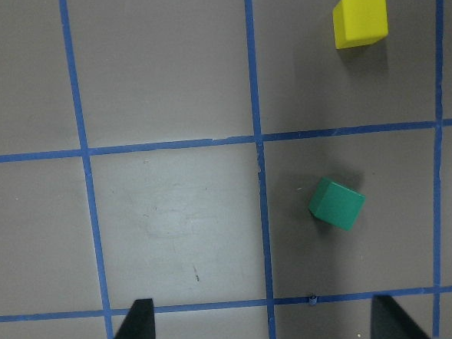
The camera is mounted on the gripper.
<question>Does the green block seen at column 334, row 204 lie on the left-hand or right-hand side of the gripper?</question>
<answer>Right</answer>
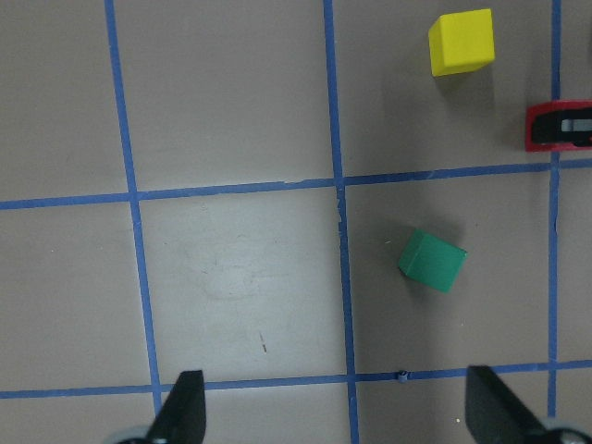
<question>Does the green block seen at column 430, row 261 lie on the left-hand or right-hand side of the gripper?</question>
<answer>Right</answer>
